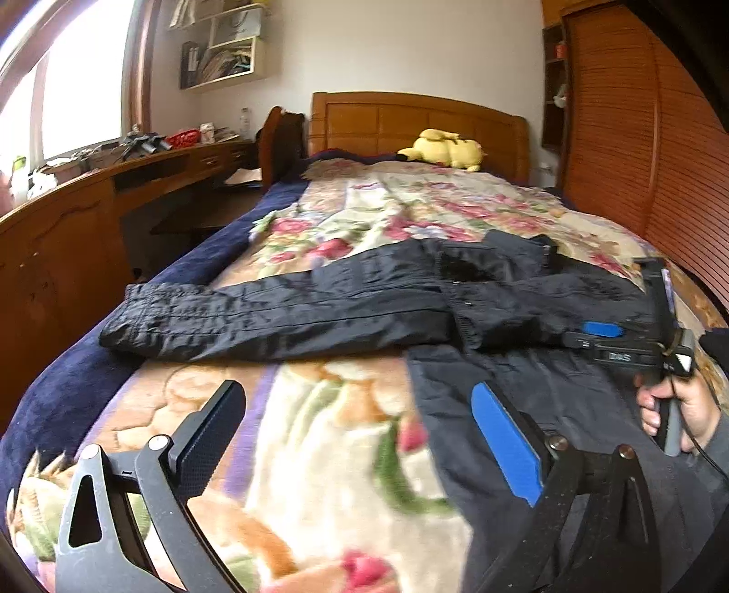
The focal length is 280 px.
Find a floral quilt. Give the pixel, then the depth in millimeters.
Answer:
(365, 479), 168 millimeters

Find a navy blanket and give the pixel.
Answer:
[69,402]

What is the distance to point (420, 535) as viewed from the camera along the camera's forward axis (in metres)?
0.132

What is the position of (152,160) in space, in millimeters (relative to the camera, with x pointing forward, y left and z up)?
(753, 774, 552)

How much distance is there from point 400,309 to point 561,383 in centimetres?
18.6

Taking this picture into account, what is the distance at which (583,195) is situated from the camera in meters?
1.061

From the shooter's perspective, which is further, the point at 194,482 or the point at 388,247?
the point at 388,247

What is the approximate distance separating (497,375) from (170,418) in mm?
296

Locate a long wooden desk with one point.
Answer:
(91, 205)

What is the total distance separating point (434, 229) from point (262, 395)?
51.0 centimetres

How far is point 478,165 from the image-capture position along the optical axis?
4.213 ft

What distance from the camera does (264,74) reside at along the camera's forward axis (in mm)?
1256

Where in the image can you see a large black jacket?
(319, 310)

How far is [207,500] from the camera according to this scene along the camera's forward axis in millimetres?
136

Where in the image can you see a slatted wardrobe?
(638, 137)

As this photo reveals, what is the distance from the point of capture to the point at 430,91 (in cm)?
132.5

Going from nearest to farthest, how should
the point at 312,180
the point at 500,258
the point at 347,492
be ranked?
1. the point at 347,492
2. the point at 500,258
3. the point at 312,180

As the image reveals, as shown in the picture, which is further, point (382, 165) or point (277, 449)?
point (382, 165)

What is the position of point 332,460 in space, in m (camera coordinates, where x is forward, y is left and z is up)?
(0.176, 0.017, -0.107)

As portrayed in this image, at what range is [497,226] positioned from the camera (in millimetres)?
673

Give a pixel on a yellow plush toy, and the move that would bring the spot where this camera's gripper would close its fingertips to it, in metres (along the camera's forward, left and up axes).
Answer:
(444,149), offset (1.132, -0.456, 0.849)

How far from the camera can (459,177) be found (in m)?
1.212

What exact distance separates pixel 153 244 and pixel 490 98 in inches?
80.16
